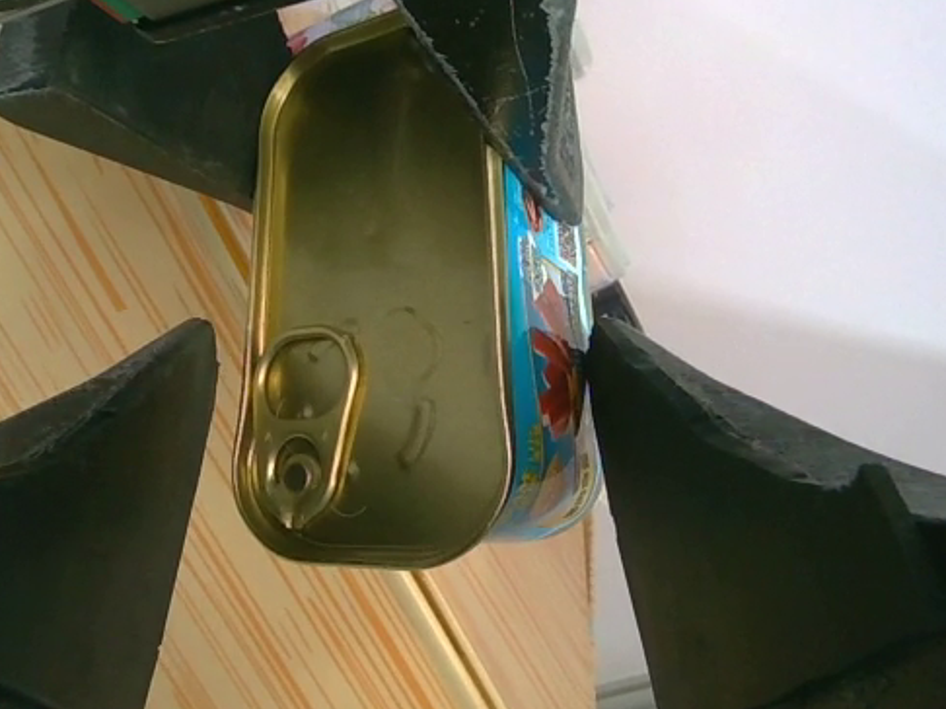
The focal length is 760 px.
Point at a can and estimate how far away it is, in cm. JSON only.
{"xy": [413, 417], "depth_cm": 11.8}
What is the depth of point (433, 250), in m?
0.13
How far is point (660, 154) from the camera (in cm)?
66.6
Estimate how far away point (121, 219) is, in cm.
27.3
